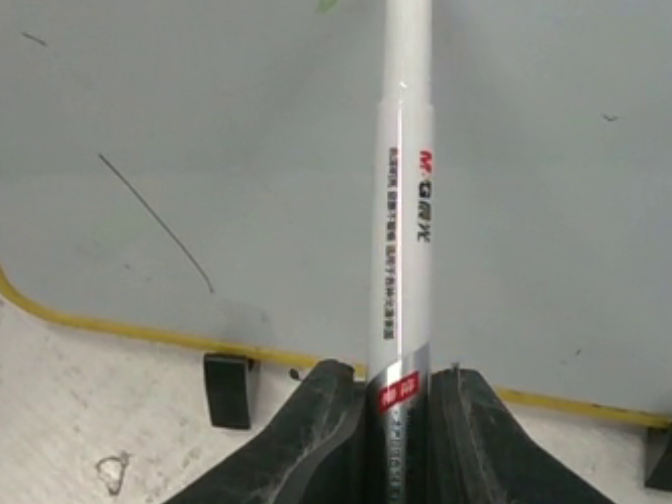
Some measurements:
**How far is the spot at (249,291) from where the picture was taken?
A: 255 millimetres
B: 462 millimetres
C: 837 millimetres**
A

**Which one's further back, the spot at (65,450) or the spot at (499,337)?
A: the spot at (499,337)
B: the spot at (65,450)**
B

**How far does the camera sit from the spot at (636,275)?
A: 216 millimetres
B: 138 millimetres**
A

